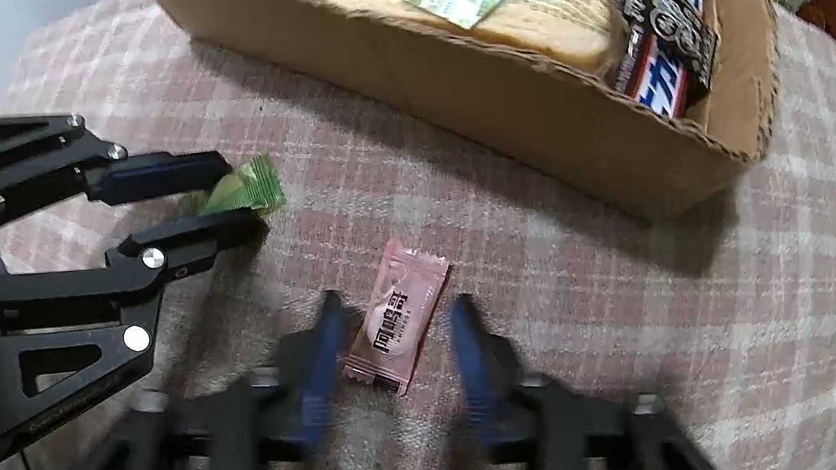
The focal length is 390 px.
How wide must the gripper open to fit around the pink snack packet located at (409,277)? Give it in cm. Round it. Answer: 2 centimetres
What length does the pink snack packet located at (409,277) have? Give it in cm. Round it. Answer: 5 centimetres
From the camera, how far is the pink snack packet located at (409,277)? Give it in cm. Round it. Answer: 12 centimetres
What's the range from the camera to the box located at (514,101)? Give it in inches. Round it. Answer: 3 inches
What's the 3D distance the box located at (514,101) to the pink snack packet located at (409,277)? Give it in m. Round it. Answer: 0.06 metres
